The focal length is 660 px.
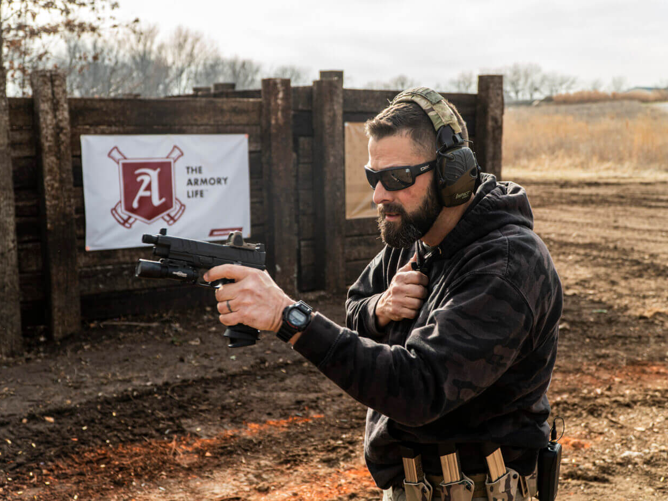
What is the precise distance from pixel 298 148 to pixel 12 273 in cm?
357

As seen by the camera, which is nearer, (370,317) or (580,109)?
(370,317)

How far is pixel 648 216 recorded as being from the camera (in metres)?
16.1

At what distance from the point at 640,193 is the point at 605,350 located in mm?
15510

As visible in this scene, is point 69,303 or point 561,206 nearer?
point 69,303

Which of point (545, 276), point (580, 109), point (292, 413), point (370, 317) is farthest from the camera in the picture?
point (580, 109)

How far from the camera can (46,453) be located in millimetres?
4493

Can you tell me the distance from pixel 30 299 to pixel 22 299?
0.25ft

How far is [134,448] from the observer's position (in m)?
4.61

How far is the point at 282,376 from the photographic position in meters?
6.08

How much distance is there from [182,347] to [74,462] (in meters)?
2.35

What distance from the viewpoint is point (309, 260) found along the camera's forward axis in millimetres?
8479

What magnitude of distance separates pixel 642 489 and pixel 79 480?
3.54 m

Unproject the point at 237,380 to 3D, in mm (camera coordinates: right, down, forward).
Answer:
(-864, 1166, 5941)

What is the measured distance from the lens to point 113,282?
7070mm

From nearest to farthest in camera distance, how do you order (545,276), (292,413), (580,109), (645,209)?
(545,276) < (292,413) < (645,209) < (580,109)

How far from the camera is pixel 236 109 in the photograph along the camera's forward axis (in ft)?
25.1

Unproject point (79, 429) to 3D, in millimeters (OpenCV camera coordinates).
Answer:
(-1868, 1315, 4867)

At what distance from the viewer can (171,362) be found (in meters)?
6.27

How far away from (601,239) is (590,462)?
30.9 ft

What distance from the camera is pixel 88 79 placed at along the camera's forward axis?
46.6 m

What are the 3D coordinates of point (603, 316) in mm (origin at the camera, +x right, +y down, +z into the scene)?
(3318, 812, 8106)

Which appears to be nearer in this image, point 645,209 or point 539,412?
point 539,412
